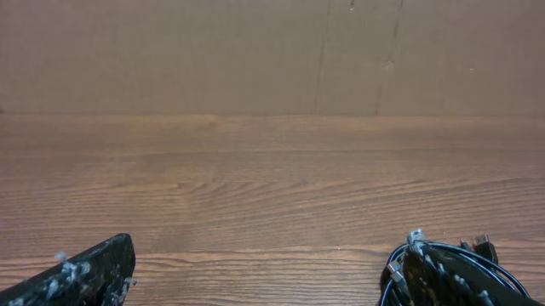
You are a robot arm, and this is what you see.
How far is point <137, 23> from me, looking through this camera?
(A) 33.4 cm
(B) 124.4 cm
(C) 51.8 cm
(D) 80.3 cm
C
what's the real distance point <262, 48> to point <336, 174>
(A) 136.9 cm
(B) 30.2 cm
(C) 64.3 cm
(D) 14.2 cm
B
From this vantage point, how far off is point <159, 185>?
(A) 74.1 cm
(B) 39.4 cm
B
